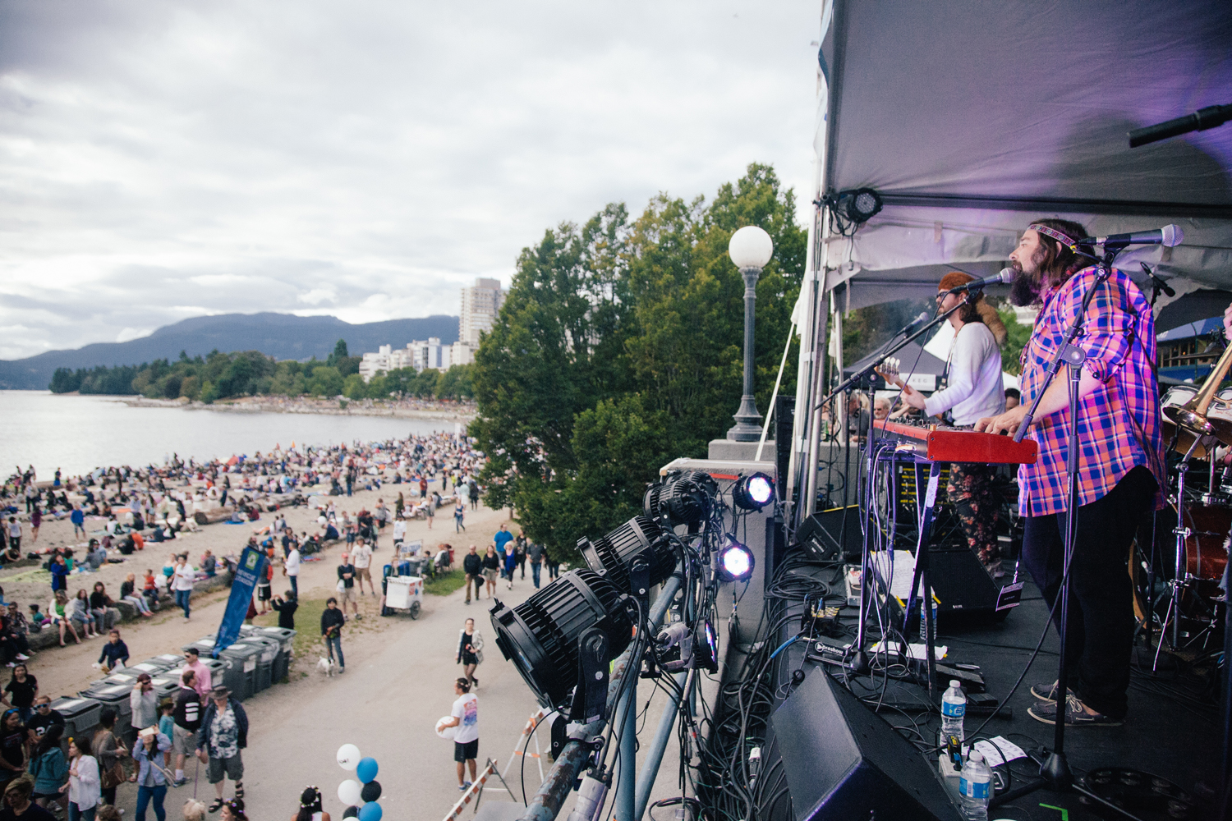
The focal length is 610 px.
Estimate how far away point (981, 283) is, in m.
2.705
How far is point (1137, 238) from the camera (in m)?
2.215
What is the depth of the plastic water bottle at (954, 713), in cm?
244.1
